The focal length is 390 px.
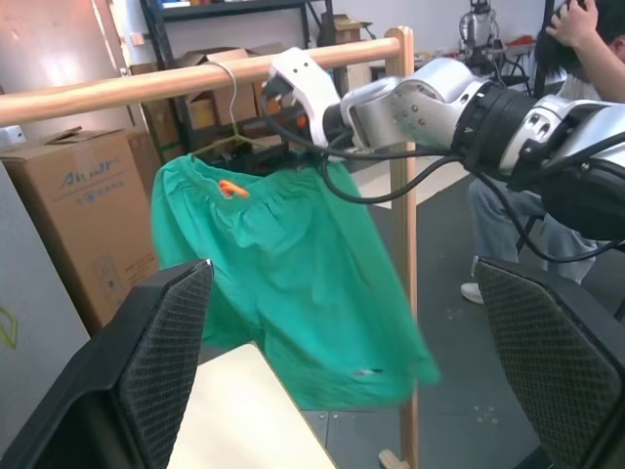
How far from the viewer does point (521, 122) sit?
0.272 metres

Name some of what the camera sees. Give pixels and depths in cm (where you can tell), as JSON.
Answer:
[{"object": "person", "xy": [548, 58]}, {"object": "hanger", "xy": [230, 138]}, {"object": "little orange tag", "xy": [230, 187], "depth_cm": 47.2}, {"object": "wooden rail", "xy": [146, 87], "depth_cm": 38.8}, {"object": "shorts", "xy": [294, 283], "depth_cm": 48.6}, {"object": "wooden post", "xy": [406, 244], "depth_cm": 66.0}]

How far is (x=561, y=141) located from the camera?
10.47 inches

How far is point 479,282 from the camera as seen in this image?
104mm

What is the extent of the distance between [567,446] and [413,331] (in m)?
0.401

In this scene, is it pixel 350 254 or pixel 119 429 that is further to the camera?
pixel 350 254

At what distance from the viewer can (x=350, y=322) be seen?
0.485 m

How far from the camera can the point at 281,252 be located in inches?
18.52

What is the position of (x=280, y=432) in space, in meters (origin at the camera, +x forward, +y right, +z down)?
(0.352, -0.029, 0.179)

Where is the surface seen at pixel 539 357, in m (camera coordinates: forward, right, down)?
(0.075, 0.045, 0.024)

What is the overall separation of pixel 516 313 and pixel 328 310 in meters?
0.409

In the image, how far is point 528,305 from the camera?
0.079m

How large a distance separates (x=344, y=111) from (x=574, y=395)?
323mm

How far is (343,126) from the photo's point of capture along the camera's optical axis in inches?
14.38

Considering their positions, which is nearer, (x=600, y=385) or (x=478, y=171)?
(x=600, y=385)

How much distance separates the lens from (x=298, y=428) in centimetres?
35.3

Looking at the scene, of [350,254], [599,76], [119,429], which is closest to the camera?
[119,429]

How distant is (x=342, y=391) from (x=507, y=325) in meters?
0.433
